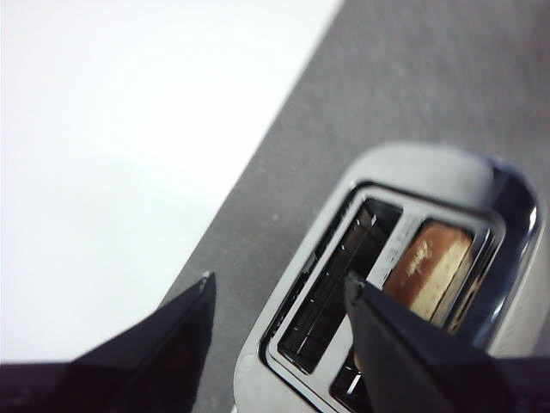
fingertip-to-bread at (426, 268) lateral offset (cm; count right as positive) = +10
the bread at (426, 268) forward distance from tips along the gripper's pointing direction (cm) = 12
